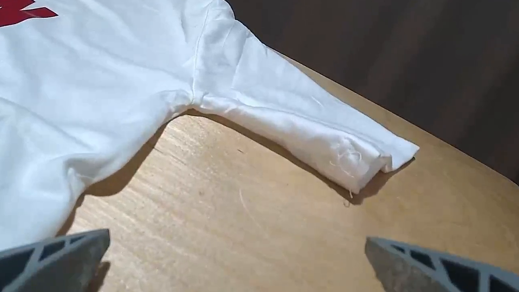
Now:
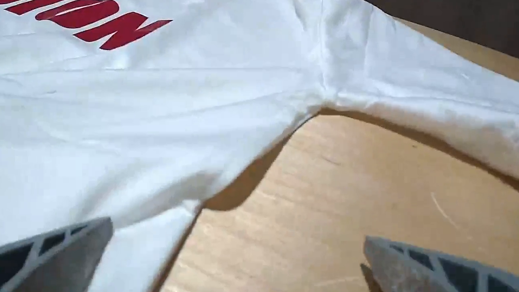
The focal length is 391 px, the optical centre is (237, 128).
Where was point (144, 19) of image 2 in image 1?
[30, 2]
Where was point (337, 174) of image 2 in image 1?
[177, 160]
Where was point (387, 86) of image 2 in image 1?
[247, 98]
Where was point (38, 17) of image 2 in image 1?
out of view
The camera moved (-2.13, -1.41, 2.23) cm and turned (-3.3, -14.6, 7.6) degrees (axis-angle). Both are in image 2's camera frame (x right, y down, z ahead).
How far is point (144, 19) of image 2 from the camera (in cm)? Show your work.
In image 1: (30, 2)
Lens distortion: too large to triangulate
Depth ≈ 25.9 cm
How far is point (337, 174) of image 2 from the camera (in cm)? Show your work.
In image 1: (177, 160)
Lens distortion: small
Corrected for the turn = (177, 160) rotated by (3.3, 14.6, -7.6) degrees = (280, 138)
Shift in x = 280 - 337 = -57 px
Pixels from centre = 280 - 237 = 43 px
Depth = (focal length × move right - pixels from centre × move ahead) / shift = (391 × (-2.13) - 43 × 2.23) / (-57) = (-832.83 - 95.89) / (-57) = -928.72 / (-57) = 16.3 cm
